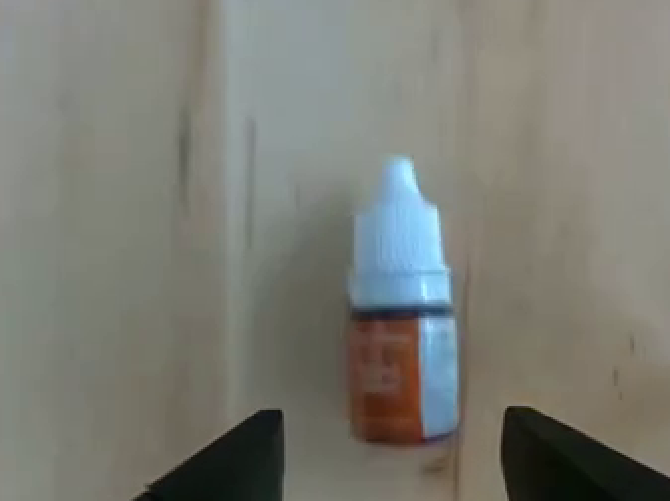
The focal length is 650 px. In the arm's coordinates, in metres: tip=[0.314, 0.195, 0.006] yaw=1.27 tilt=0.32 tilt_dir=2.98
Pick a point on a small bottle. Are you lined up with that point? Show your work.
Small bottle: pixel (402, 356)
Going straight down, the gripper lands at: (409, 443)
Offset right in the image ≈ -0.001 m
Offset up in the image ≈ 0.014 m
Image right, in the arm's axes = (cos(yaw), sin(yaw)) = (cos(1.27), sin(1.27)) = (0.296, 0.955)
Image up, in the arm's axes = (-sin(yaw), cos(yaw)) = (-0.955, 0.296)
Move = offset right · image right + offset up · image up = -0.001 · (0.296, 0.955) + 0.014 · (-0.955, 0.296) = (-0.014, 0.003) m
Target = tip + move = (0.314, 0.195) + (-0.014, 0.003) = (0.300, 0.198) m
Distance to move = √((-0.014)² + 0.003²) = 0.014 m
Lined up (within 0.02 m)? 0.014 < 0.02, so yes
